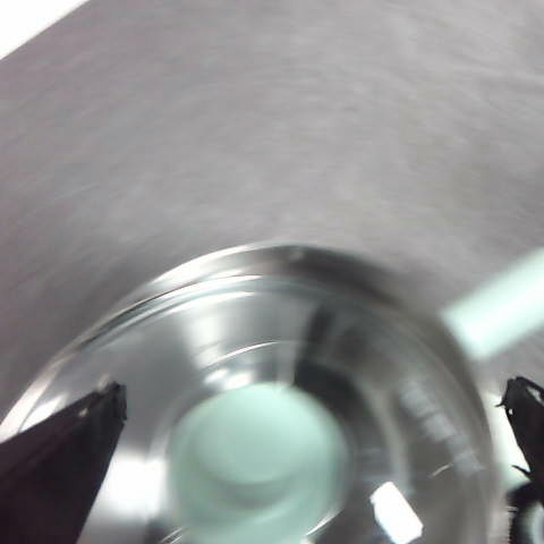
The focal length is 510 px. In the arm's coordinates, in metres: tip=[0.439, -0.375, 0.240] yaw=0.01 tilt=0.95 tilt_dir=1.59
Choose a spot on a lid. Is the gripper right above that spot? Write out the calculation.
Lid: pixel (151, 374)
Going straight down, the gripper lands at: (323, 480)
Error right in the picture ≈ -0.067 m
Error up in the picture ≈ 0.035 m
Picture right, in the arm's axes = (cos(yaw), sin(yaw)) = (cos(0.01), sin(0.01)) = (1.000, 0.010)
Picture up, in the arm's axes = (-sin(yaw), cos(yaw)) = (-0.010, 1.000)
Move = error right * picture right + error up * picture up = -0.067 * (1.000, 0.010) + 0.035 * (-0.010, 1.000) = (-0.067, 0.034) m
Target = tip + move = (0.439, -0.375) + (-0.067, 0.034) = (0.372, -0.341) m
Length of the move = sqrt((-0.067)^2 + 0.034^2) = 0.075 m
Lined up (within 0.02 m)? 0.075 >= 0.02, so no
